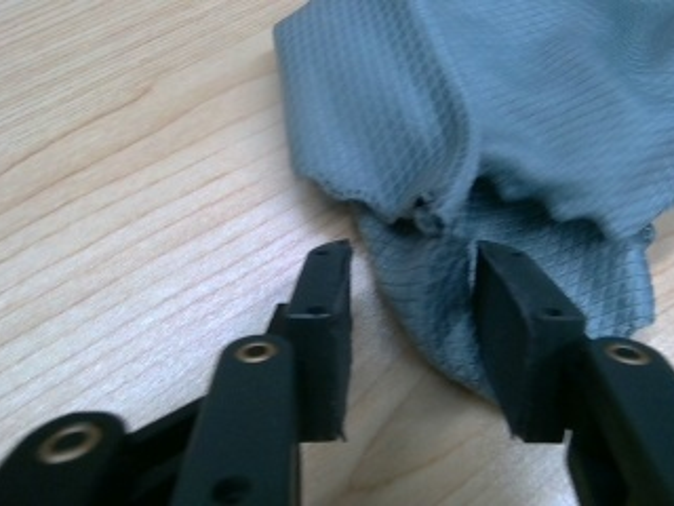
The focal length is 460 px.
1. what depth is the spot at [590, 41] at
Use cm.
approximately 11.7 cm
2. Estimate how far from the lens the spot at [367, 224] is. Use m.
approximately 0.102 m
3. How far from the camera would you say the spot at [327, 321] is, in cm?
approximately 7.2 cm
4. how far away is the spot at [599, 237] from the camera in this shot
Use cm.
approximately 9.6 cm
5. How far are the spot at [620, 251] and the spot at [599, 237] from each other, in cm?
approximately 0.5 cm
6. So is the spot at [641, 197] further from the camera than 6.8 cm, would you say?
yes
